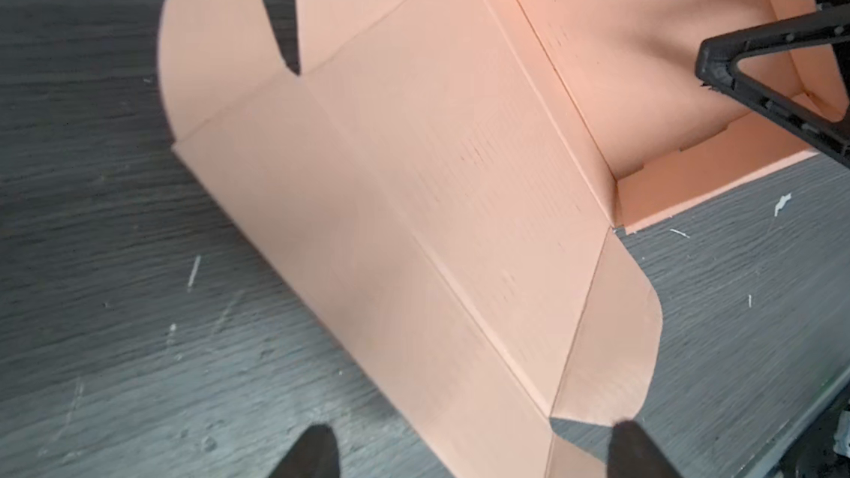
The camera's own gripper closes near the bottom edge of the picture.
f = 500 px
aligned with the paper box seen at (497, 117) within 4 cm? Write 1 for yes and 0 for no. 1
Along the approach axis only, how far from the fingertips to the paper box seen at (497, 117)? 12.9 cm
